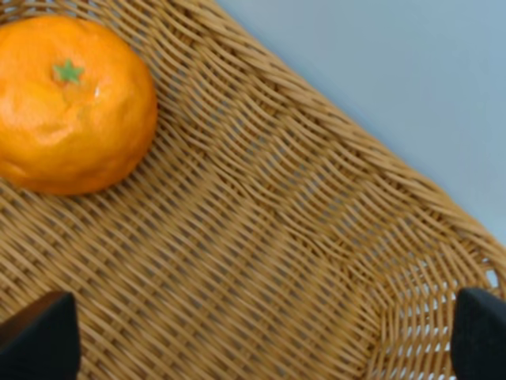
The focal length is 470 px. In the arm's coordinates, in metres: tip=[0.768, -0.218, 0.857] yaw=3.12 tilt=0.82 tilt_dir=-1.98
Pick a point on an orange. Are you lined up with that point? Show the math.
Orange: pixel (75, 104)
Where the gripper would land, going straight down: (165, 344)
Error right in the image ≈ -0.054 m
Error up in the image ≈ 0.083 m
Image right, in the arm's axes = (cos(yaw), sin(yaw)) = (cos(3.12), sin(3.12)) = (-1.000, 0.022)
Image up, in the arm's axes = (-sin(yaw), cos(yaw)) = (-0.022, -1.000)
Move = error right * image right + error up * image up = -0.054 * (-1.000, 0.022) + 0.083 * (-0.022, -1.000) = (0.052, -0.084) m
New position = tip + move = (0.768, -0.218) + (0.052, -0.084) = (0.820, -0.302) m
Distance to move = sqrt(0.052^2 + (-0.084)^2) = 0.099 m
Lined up (within 0.02 m)? 0.099 >= 0.02, so no
